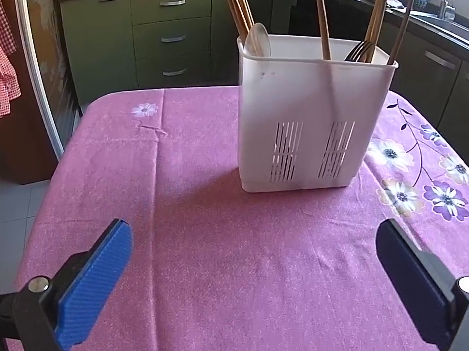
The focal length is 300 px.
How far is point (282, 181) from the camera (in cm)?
31.7
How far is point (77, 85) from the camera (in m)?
1.544
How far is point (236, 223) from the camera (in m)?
0.289
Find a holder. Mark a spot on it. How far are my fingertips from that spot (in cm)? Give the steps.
Where the fingertips would meet: at (253, 218), depth ≈ 13.1 cm
Holder: at (312, 119), depth ≈ 26.8 cm
Forward = object depth - fingertip depth = 26.8 - 13.1 = 13.7 cm
Right of the fingertips ≈ 5.4 cm
Down from the fingertips ≈ -5.4 cm
Total distance = √(forward² + right² + down²) = √(13.7² + 5.4² + (-5.4)²) = 15.7 cm
